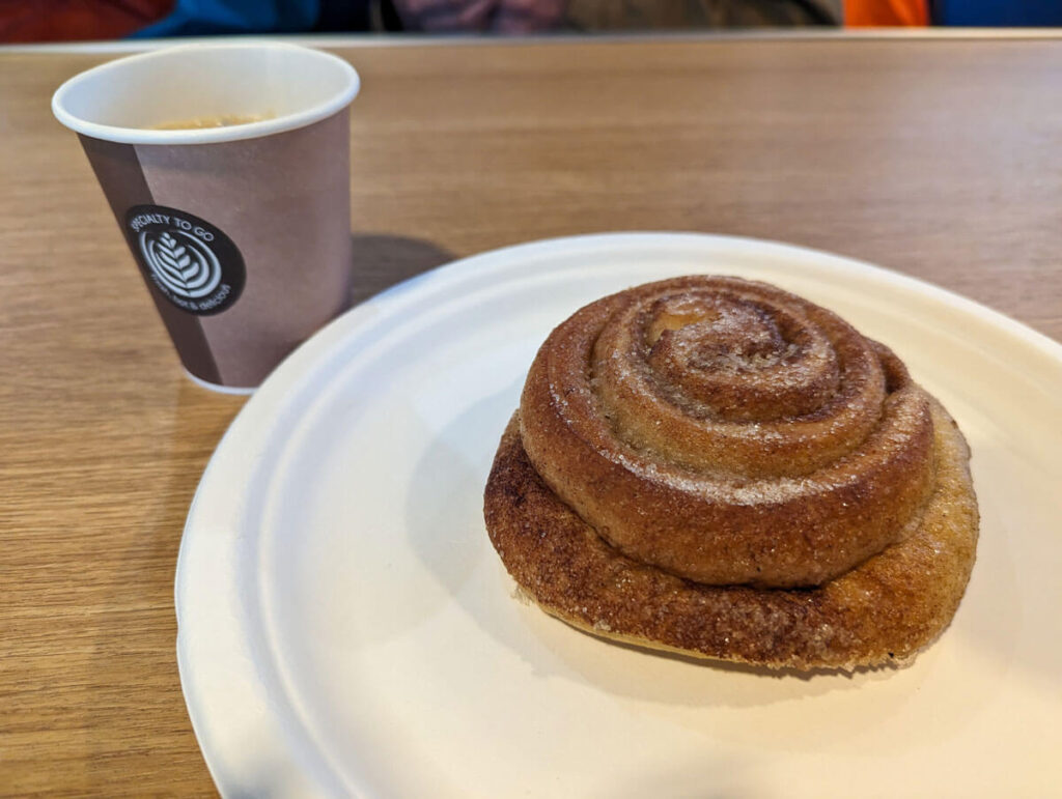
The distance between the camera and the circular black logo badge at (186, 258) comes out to 0.250 m.
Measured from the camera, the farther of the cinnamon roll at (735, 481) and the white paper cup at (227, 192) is the white paper cup.
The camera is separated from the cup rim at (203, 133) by 0.229 m.
